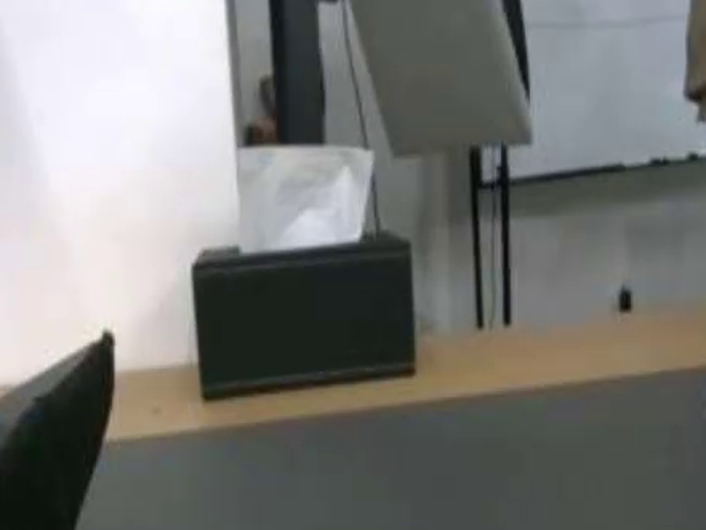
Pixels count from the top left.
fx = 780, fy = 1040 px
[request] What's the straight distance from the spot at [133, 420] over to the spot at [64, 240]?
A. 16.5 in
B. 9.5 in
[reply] B.
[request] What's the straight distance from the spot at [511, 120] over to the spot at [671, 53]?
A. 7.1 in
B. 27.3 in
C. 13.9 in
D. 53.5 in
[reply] D.
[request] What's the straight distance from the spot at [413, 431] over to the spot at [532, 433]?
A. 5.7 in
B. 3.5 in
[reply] B.
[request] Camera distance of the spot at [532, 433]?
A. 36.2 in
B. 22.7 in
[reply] B.
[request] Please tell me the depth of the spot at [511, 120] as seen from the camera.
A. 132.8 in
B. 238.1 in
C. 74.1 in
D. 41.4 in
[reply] C.
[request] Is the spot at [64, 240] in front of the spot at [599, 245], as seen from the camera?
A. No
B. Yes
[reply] B.
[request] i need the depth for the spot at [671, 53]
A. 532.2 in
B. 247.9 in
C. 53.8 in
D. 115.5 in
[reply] D.
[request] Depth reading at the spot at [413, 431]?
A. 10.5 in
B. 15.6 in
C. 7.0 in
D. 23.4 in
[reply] D.
